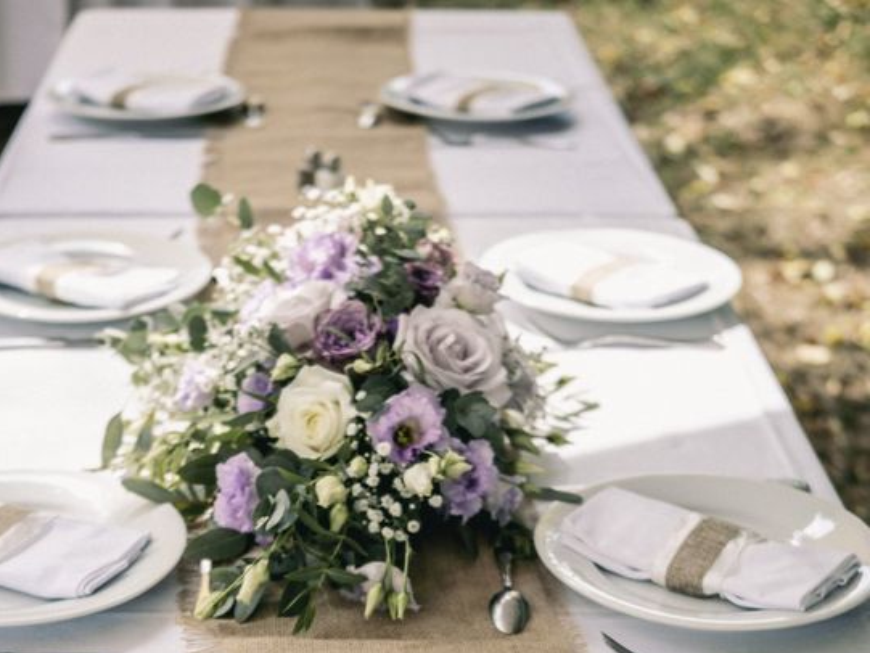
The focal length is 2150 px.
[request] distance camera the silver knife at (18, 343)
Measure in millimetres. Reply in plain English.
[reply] Seen from the camera, the silver knife at (18, 343) lies at a depth of 2136 millimetres.
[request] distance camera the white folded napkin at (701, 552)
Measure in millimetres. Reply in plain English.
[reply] Seen from the camera, the white folded napkin at (701, 552) lies at a depth of 1708 millimetres.
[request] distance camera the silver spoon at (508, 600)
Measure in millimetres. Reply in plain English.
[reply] Seen from the camera, the silver spoon at (508, 600) lies at a depth of 1699 millimetres.
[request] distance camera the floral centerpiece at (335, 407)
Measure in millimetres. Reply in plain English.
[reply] Seen from the camera, the floral centerpiece at (335, 407) lies at a depth of 1715 millimetres.
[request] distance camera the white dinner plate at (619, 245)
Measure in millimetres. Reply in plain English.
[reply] Seen from the camera, the white dinner plate at (619, 245) lies at a depth of 2346 millimetres.
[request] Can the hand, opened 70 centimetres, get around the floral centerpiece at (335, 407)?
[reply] Yes.
